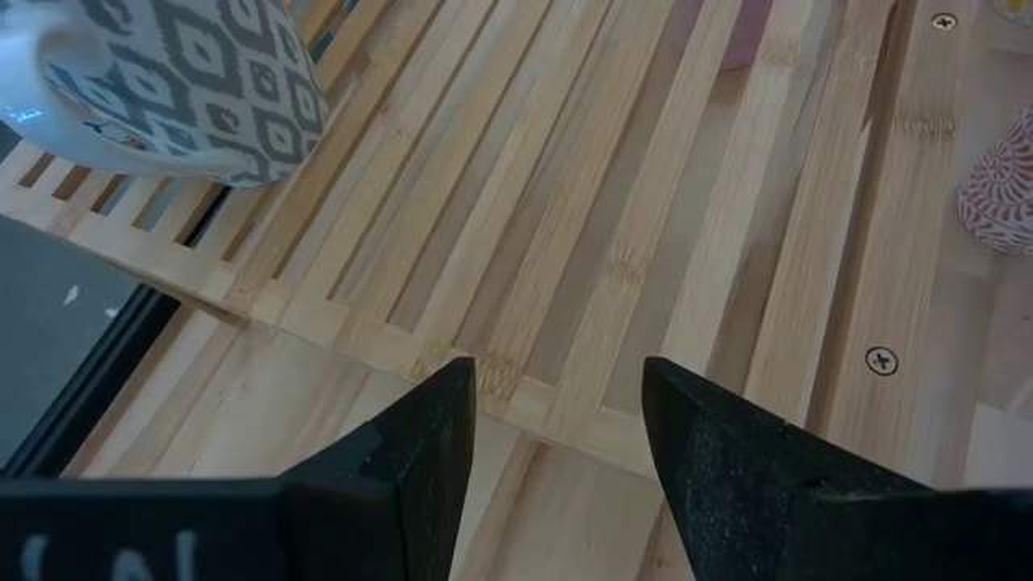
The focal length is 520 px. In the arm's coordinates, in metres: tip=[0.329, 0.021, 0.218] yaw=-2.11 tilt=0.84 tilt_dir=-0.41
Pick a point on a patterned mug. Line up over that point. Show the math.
Patterned mug: at (995, 196)
Where the gripper would land: (581, 444)
Gap right in the picture ≈ 0.244 m
Gap up in the picture ≈ 0.159 m
Picture right, in the arm's axes = (cos(yaw), sin(yaw)) = (cos(-2.11), sin(-2.11)) = (-0.513, -0.858)
Picture up, in the arm's axes = (-sin(yaw), cos(yaw)) = (0.858, -0.513)
Move = gap right · picture right + gap up · picture up = 0.244 · (-0.513, -0.858) + 0.159 · (0.858, -0.513) = (0.011, -0.291) m
Goal = tip + move = (0.329, 0.021) + (0.011, -0.291) = (0.340, -0.270) m
Distance to move = √(0.011² + (-0.291)²) = 0.291 m
Lined up before moving (within 0.02 m)? 0.291 ≥ 0.02, so no
